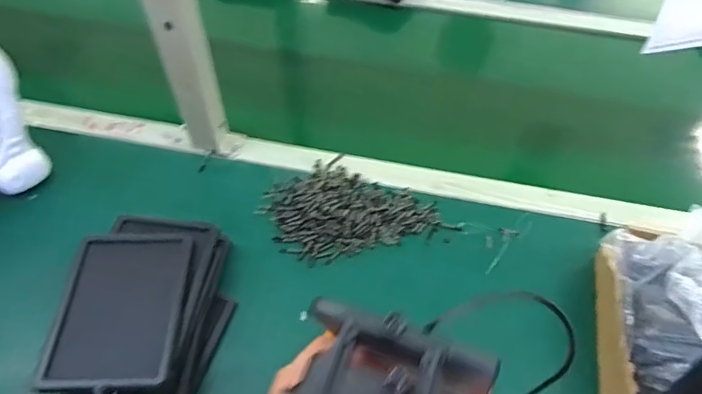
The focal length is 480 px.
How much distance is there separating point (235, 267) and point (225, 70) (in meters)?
0.717

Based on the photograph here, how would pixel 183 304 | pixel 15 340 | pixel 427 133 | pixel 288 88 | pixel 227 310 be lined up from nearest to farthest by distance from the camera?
pixel 183 304 → pixel 227 310 → pixel 15 340 → pixel 288 88 → pixel 427 133

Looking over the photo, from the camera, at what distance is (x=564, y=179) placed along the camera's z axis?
2067 mm

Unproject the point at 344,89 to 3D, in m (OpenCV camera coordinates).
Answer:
(-0.018, -0.298, 1.332)

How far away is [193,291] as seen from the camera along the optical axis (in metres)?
0.491

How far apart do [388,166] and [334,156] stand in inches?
3.12

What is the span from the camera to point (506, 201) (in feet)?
2.164

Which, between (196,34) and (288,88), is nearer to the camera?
(196,34)

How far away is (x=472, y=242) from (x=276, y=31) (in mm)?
738

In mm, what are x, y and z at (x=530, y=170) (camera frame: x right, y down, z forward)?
(771, -113, 2064)

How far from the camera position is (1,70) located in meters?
0.559

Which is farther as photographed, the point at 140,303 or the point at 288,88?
the point at 288,88

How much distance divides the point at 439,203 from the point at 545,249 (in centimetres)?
14.6

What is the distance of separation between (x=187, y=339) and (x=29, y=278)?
0.987 feet

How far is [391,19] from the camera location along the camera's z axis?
127.1cm

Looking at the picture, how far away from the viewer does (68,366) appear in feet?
1.419

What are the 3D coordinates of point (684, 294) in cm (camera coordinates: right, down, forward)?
(31.3, 9.1, 44.9)

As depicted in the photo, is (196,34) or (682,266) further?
(196,34)

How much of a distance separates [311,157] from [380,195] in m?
0.139

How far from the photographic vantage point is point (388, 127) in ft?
4.934

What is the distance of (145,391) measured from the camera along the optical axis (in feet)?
1.397

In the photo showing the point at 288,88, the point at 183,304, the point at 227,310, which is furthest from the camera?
the point at 288,88

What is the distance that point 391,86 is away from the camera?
1420mm
